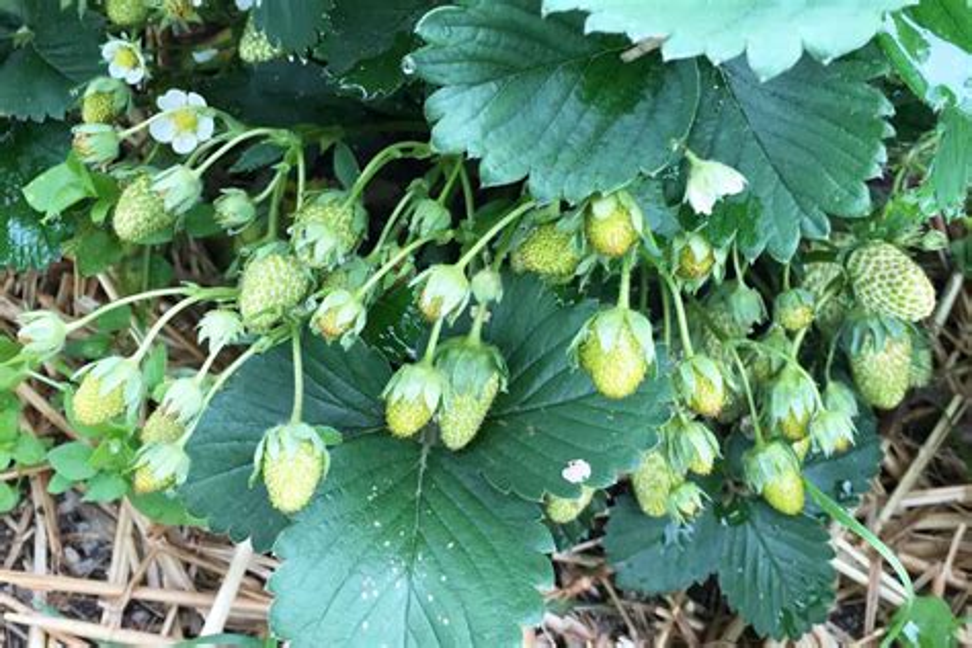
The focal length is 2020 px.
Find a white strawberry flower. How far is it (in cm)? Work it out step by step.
Location: (183, 122)
Edge pixels: (167, 93), (195, 146)
Size in pixels = √((195 − 167)² + (146 − 93)²) = 60 px
Actual size ≈ 1.7 cm
Distance from the camera = focal length × actual size ÷ size in pixels = 2020 × 1.7 ÷ 60 = 57.2 cm
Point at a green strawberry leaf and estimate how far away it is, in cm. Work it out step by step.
Location: (556, 402)
Edge pixels: (509, 277), (589, 484)
Size in pixels = √((589 − 509)² + (484 − 277)²) = 222 px
Actual size ≈ 6.1 cm
Distance from the camera = focal length × actual size ÷ size in pixels = 2020 × 6.1 ÷ 222 = 55.5 cm
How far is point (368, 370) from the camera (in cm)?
56.4
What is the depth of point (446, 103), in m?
0.51
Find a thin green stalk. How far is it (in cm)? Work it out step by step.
Location: (126, 302)
Edge pixels: (68, 325), (189, 288)
Size in pixels = √((189 − 68)² + (325 − 288)²) = 127 px
Actual size ≈ 3.4 cm
Distance from the camera = focal length × actual size ÷ size in pixels = 2020 × 3.4 ÷ 127 = 54.1 cm
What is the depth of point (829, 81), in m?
0.54
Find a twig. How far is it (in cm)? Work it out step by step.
Location: (228, 589)
Edge pixels: (210, 634), (249, 542)
Size in pixels = √((249 − 210)² + (634 − 542)²) = 100 px
Actual size ≈ 3.1 cm
Distance from the camera = focal length × actual size ÷ size in pixels = 2020 × 3.1 ÷ 100 = 62.6 cm
